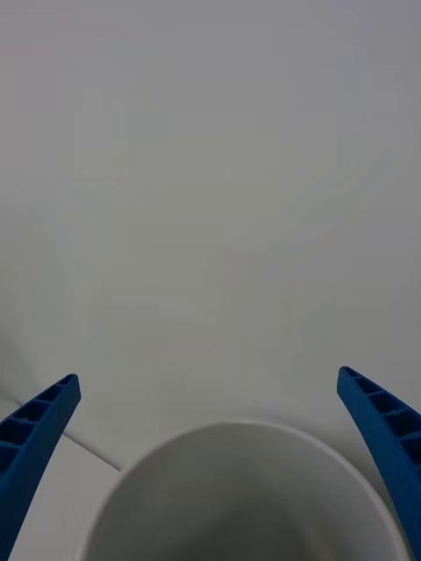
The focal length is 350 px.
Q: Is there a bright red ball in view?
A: No, there isn't.
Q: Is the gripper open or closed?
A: The gripper is open.
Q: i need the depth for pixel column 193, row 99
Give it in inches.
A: 11 in
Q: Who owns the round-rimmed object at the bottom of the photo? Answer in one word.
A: Unknown
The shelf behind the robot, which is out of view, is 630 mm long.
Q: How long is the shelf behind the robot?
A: 630 mm
